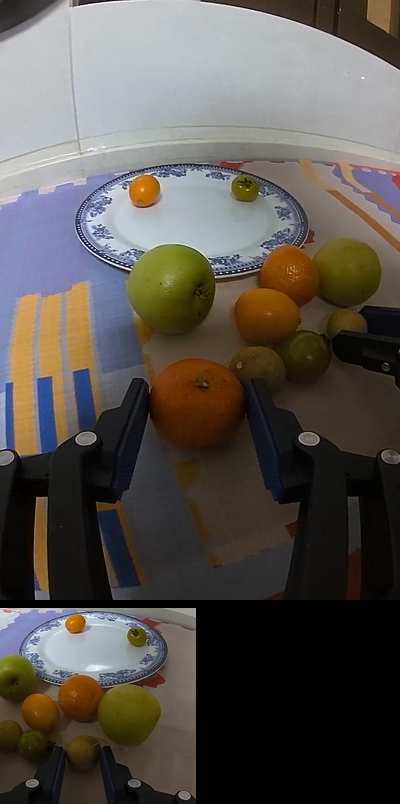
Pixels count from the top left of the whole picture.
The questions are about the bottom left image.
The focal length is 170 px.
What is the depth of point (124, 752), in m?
0.14
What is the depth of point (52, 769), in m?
0.09
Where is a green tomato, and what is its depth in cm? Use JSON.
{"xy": [33, 745], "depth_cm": 12.2}
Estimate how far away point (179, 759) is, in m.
0.13
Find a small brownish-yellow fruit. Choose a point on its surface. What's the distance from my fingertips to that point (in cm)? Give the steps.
Where the fingertips would meet: at (84, 752), depth ≈ 12.9 cm
Small brownish-yellow fruit: at (83, 755), depth ≈ 11.4 cm
Ahead = object depth - fingertip depth = 11.4 - 12.9 = -1.5 cm
Right of the fingertips ≈ -0.1 cm
Down from the fingertips ≈ -0.2 cm
Distance = √(ahead² + right² + down²) = √((-1.5)² + (-0.1)² + (-0.2)²) = 1.5 cm
